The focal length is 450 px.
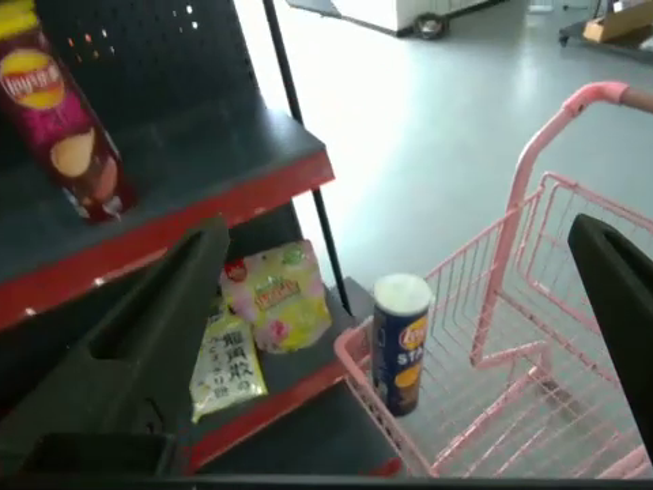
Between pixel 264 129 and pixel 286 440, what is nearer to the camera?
pixel 264 129

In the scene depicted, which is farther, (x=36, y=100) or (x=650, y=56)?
(x=650, y=56)

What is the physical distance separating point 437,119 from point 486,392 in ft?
5.73

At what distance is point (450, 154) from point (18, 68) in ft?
6.84

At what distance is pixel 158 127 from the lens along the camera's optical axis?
2.374 ft

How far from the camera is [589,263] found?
0.11 m

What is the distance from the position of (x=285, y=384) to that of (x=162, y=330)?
761mm

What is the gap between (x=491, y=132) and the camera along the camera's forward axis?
92.46 inches

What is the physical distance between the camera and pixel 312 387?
819 mm

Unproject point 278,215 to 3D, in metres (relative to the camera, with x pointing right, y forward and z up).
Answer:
(-0.100, 0.967, 0.061)

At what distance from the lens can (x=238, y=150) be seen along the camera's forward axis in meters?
0.61

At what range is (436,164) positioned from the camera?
2227 millimetres

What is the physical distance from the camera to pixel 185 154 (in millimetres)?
629

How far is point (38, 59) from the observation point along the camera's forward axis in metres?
0.43

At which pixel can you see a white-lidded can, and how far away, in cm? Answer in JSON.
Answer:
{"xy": [399, 340], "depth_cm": 52.2}

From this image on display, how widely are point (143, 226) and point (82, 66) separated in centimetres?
33.2

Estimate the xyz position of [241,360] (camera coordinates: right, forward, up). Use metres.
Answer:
(-0.155, 0.842, -0.214)

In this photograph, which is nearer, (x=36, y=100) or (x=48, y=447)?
(x=48, y=447)
